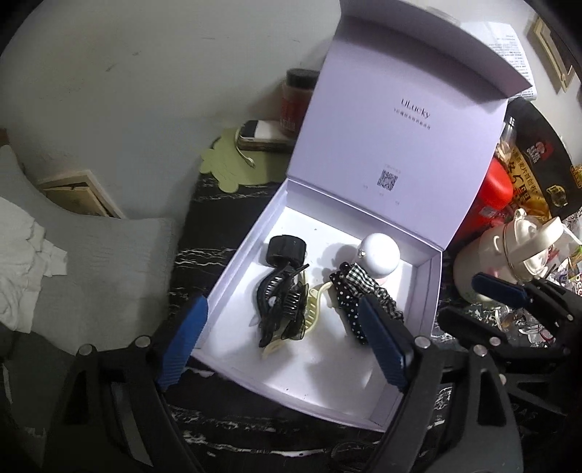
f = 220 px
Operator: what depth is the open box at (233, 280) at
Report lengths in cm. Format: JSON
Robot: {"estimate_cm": 23.1}
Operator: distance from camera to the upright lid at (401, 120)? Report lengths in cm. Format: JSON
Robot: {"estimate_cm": 19.5}
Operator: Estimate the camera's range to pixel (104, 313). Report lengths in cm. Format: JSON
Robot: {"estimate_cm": 44.7}
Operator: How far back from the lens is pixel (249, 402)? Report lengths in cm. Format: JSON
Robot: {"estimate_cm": 19.1}
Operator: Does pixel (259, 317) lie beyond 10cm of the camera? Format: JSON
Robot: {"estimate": true}
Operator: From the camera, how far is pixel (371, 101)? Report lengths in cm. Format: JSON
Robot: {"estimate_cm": 19.8}
